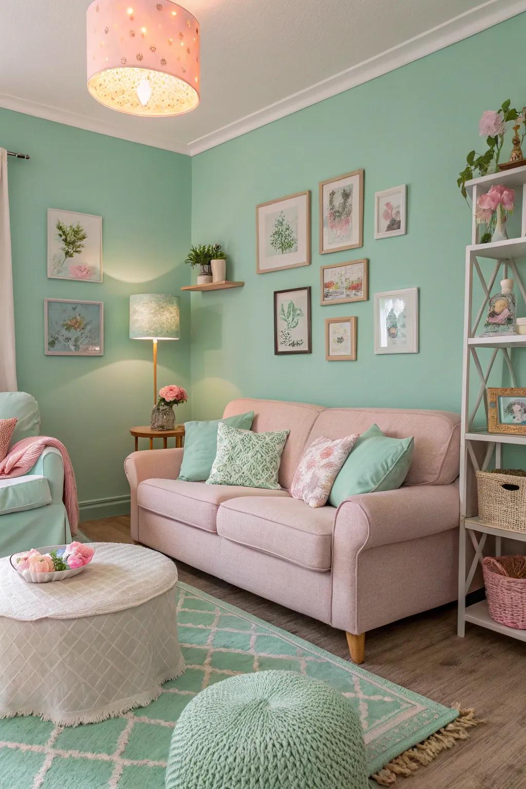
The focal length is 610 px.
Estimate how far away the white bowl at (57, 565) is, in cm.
206.4
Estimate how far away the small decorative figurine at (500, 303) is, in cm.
248.8
